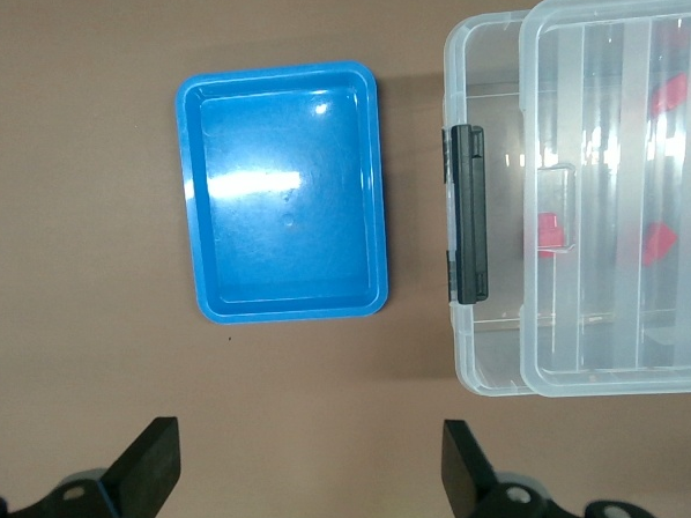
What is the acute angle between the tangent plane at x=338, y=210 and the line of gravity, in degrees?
90 degrees
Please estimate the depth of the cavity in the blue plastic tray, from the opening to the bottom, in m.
0.028m
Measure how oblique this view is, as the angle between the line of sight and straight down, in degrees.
6 degrees
